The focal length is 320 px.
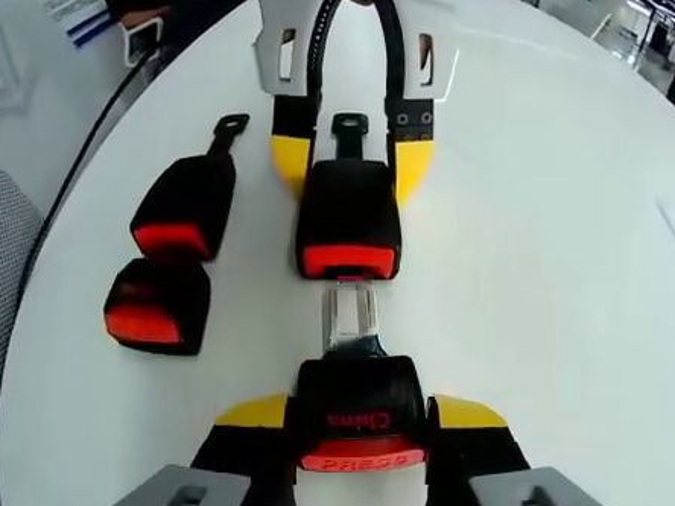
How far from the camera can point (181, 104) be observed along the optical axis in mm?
290

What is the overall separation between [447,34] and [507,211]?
0.124 m

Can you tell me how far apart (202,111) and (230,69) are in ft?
0.350

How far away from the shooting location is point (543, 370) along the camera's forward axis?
0.435ft

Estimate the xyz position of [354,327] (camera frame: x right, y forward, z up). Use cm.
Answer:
(0.8, 13.9, -3.3)

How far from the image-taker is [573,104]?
0.308 meters

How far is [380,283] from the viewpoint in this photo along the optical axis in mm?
165

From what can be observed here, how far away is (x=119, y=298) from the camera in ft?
0.423

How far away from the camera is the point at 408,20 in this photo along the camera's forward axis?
115mm

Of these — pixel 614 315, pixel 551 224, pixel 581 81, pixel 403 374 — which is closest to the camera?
pixel 403 374

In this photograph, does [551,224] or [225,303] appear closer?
[225,303]

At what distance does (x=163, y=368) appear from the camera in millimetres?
137

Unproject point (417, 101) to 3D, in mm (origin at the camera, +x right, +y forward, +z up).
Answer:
(39, 143, 75)

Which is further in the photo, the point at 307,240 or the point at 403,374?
the point at 307,240

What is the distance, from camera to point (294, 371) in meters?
0.139

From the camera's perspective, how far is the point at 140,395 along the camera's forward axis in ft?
0.420

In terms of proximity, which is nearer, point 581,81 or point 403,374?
point 403,374

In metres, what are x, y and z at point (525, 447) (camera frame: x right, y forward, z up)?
(0.087, 0.111, -0.091)

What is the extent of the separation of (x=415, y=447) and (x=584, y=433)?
0.104m

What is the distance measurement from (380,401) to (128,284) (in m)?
0.127

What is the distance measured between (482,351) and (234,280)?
0.438 feet

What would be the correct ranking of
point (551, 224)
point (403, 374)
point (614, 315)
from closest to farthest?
point (403, 374), point (614, 315), point (551, 224)

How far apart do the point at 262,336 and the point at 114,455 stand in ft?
0.347
